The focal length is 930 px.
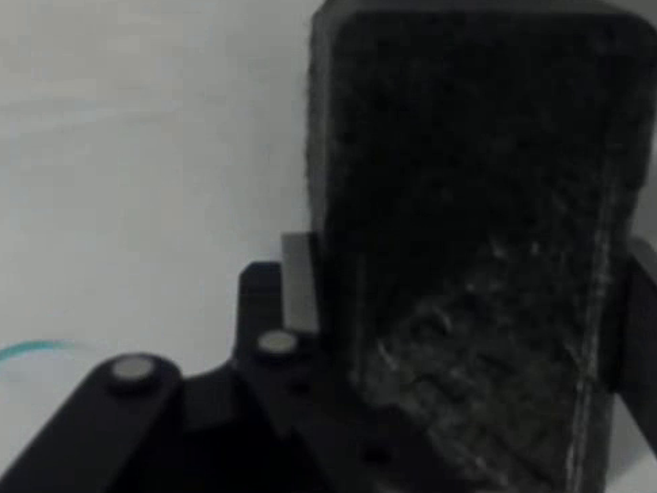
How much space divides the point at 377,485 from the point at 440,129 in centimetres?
6.0

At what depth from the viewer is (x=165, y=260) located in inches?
6.74

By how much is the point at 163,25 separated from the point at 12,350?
0.225 ft

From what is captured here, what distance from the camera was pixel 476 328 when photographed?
0.483 ft

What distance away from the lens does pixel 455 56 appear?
0.133m

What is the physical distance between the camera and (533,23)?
133 millimetres

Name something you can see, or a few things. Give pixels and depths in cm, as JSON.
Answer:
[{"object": "black eraser", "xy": [488, 122], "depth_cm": 13.7}]

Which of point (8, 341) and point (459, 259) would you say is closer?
point (459, 259)

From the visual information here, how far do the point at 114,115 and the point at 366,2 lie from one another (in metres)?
0.049

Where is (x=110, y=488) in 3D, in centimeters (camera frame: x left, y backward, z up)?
(2.3, -9.9, -2.5)

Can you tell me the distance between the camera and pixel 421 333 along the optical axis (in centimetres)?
14.7

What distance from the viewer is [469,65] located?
133 millimetres

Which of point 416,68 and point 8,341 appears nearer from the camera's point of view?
point 416,68

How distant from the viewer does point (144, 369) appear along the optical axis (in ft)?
0.382

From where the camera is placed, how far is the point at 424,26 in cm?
13.1

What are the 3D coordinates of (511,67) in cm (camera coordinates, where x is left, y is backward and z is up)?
(-2.6, -13.4, 2.6)

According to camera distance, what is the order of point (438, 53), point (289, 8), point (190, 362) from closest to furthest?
point (438, 53) → point (289, 8) → point (190, 362)
